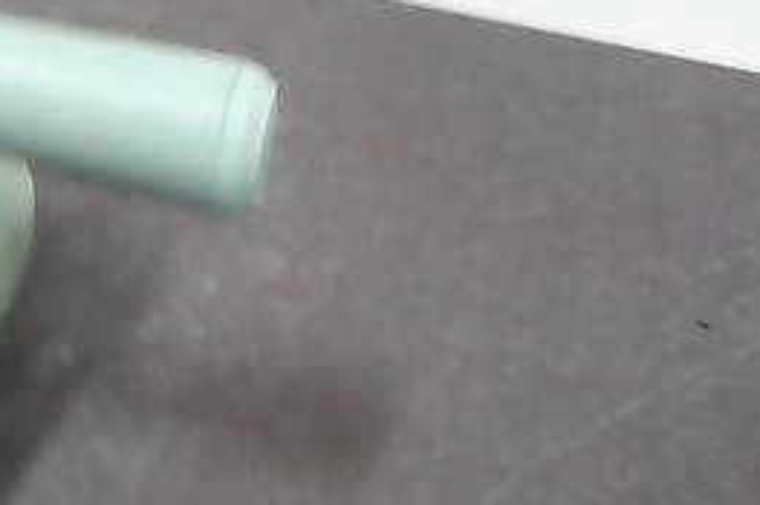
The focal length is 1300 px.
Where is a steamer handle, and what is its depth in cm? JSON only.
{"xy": [79, 105], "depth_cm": 25.9}
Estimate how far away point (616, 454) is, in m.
0.376
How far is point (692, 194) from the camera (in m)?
0.542
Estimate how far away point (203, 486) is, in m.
0.338
